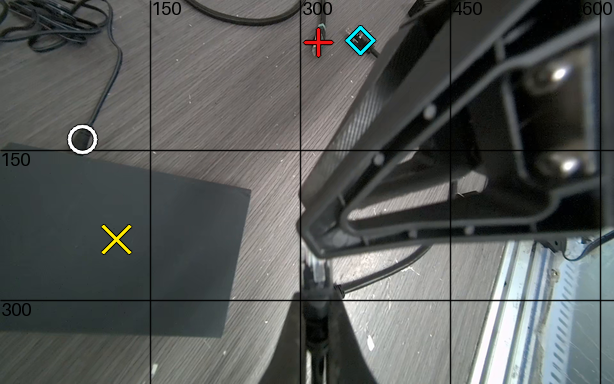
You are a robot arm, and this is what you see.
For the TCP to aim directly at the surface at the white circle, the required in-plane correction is 17.4 centimetres to the left and 4.3 centimetres up.
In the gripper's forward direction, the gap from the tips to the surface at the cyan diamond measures 28.3 centimetres.
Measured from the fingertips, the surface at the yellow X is 14.6 centimetres away.
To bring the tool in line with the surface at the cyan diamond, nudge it right.
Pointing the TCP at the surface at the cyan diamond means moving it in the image up.
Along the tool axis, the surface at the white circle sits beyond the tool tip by 10.0 centimetres.
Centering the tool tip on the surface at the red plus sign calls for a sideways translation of 0.9 centimetres to the right.
